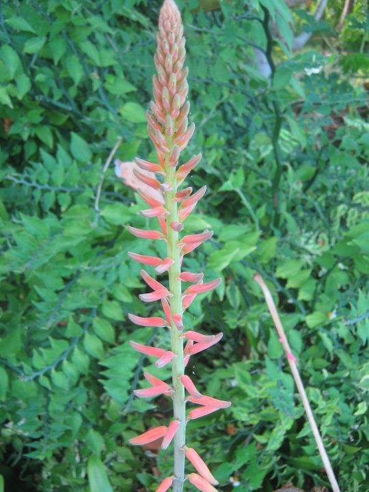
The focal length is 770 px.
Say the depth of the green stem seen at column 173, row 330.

About 42.9 centimeters.

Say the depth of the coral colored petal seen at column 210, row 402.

About 44.1 centimeters.

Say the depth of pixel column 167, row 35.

About 39.9 centimeters.

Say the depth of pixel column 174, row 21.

About 40.5 centimeters.

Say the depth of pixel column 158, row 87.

About 40.0 centimeters.

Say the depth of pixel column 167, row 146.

About 40.9 centimeters.

